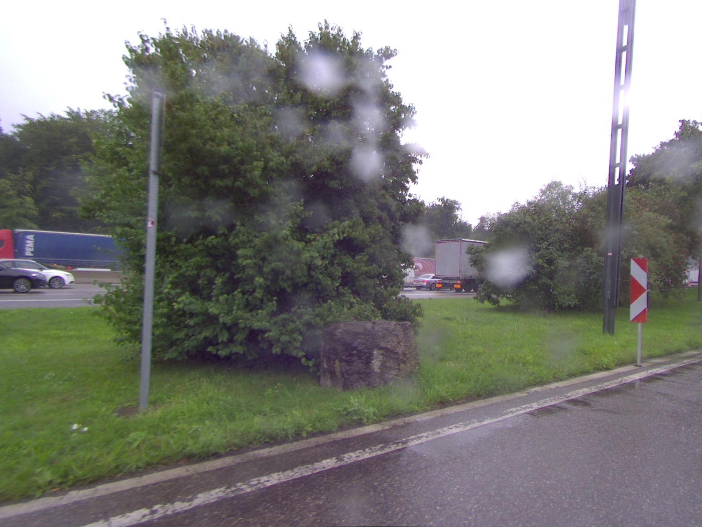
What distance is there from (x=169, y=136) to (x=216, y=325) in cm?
218

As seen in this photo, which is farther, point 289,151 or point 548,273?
point 548,273

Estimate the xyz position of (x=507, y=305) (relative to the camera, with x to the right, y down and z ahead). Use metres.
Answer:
(5.27, 1.35, 14.17)

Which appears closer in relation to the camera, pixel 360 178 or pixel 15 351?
pixel 360 178

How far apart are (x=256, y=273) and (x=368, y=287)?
164 cm

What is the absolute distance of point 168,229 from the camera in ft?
19.3

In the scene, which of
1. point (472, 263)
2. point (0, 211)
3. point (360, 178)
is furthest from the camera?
point (0, 211)

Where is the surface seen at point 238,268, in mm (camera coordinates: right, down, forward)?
(-1509, 72, 5937)

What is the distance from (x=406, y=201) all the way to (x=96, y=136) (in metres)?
5.00

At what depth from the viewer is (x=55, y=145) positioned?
79.9m

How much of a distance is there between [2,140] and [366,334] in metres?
88.8

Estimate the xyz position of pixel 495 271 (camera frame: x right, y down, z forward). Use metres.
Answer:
(4.75, 0.25, 13.95)

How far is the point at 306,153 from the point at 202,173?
4.23ft

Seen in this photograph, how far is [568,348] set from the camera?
23.1ft

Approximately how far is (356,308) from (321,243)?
95cm

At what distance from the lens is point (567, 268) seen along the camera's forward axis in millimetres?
13015

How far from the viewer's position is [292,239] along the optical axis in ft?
18.7

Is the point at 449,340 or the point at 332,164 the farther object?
the point at 449,340

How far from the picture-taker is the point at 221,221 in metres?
5.87

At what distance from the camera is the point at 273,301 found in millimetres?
5971

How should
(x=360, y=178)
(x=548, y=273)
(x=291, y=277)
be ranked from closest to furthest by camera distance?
1. (x=291, y=277)
2. (x=360, y=178)
3. (x=548, y=273)

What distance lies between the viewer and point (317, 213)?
24.4 ft

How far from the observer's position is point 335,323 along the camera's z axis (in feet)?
17.0
